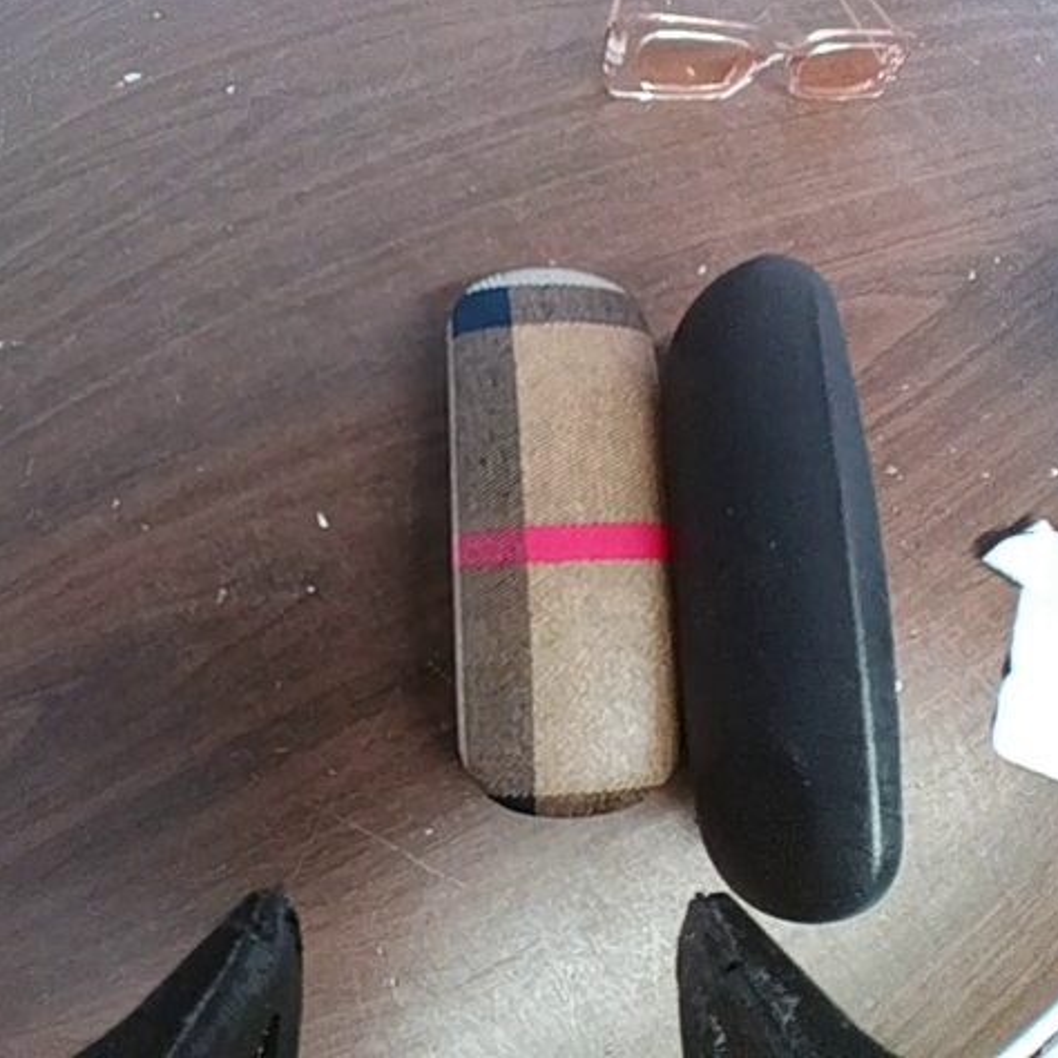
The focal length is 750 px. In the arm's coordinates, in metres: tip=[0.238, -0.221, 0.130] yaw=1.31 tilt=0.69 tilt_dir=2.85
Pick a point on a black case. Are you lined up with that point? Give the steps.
Black case: pixel (786, 592)
Where the gripper would land, going straight down: (476, 834)
Gap right in the picture ≈ 0.063 m
Gap up in the picture ≈ 0.056 m
Picture right, in the arm's axes = (cos(yaw), sin(yaw)) = (cos(1.31), sin(1.31)) = (0.258, 0.966)
Picture up, in the arm's axes = (-sin(yaw), cos(yaw)) = (-0.966, 0.258)
Move = gap right × picture right + gap up × picture up = 0.063 × (0.258, 0.966) + 0.056 × (-0.966, 0.258) = (-0.038, 0.075) m
Goal = tip + move = (0.238, -0.221) + (-0.038, 0.075) = (0.200, -0.146) m
Distance to move = √((-0.038)² + 0.075²) = 0.084 m
Lined up (within 0.02 m)? 0.084 ≥ 0.02, so no
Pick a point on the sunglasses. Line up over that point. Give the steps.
Sunglasses: pixel (697, 61)
Where the gripper would land, going straight down: (476, 834)
Gap right in the picture ≈ 0.086 m
Gap up in the picture ≈ 0.283 m
Picture right, in the arm's axes = (cos(yaw), sin(yaw)) = (cos(1.31), sin(1.31)) = (0.258, 0.966)
Picture up, in the arm's axes = (-sin(yaw), cos(yaw)) = (-0.966, 0.258)
Move = gap right × picture right + gap up × picture up = 0.086 × (0.258, 0.966) + 0.283 × (-0.966, 0.258) = (-0.251, 0.156) m
Goal = tip + move = (0.238, -0.221) + (-0.251, 0.156) = (-0.013, -0.065) m
Distance to move = √((-0.251)² + 0.156²) = 0.296 m
Lined up before the move (within 0.02 m)? 0.296 ≥ 0.02, so no
